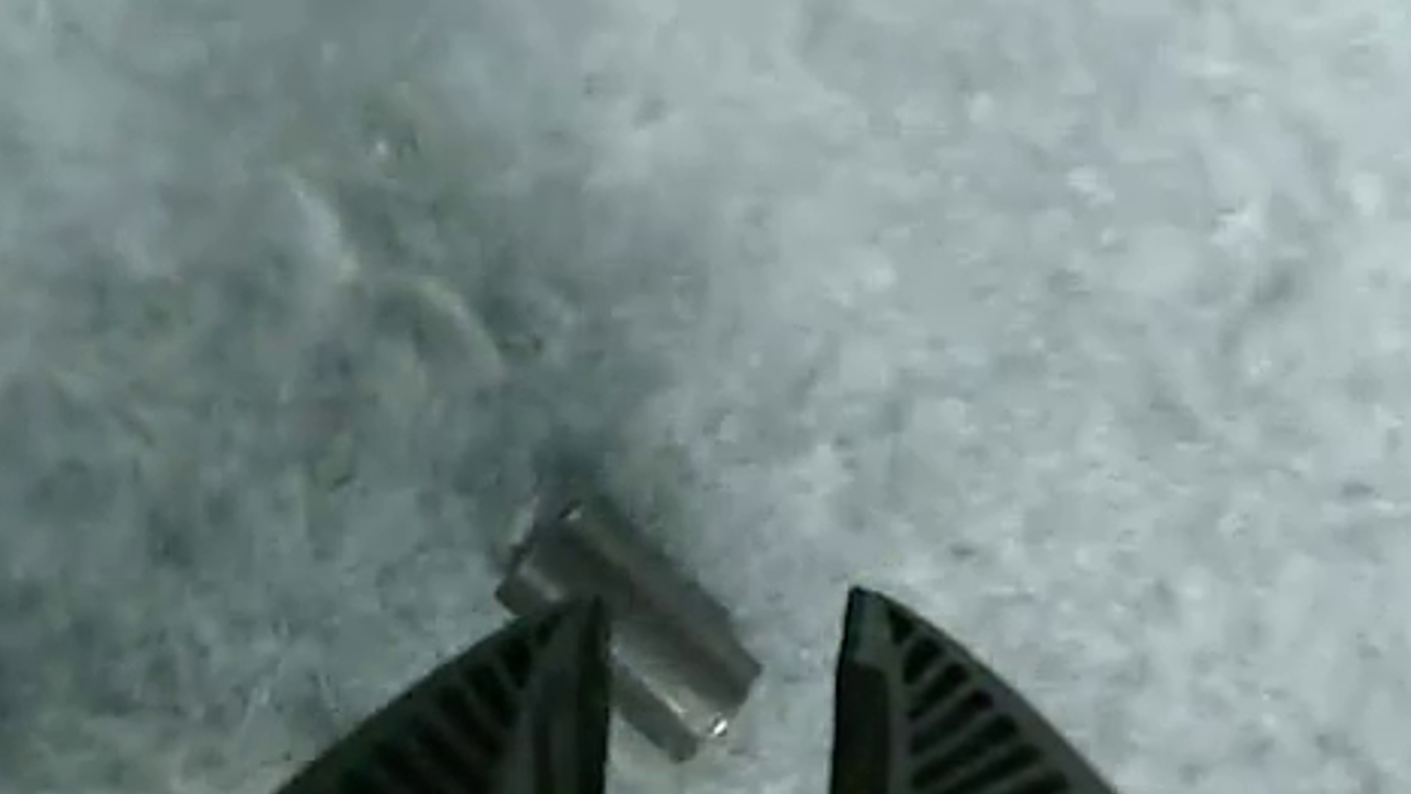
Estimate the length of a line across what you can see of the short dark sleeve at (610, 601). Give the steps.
Real size ≈ 4.0 cm
Opposite edges: (521, 518), (734, 716)
Size in the image = sqrt((734 - 521)^2 + (716 - 518)^2) = 291 px
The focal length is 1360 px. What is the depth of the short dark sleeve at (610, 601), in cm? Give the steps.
Distance = focal length * real size / size in the image = 1360 * 4.0 / 291 = 18.7 cm
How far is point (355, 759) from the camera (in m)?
0.10
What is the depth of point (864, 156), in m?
0.22
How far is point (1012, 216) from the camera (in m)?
0.23
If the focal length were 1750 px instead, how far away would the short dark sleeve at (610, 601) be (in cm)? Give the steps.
Distance = focal length * real size / size in the image = 1750 * 4.0 / 291 = 24.1 cm
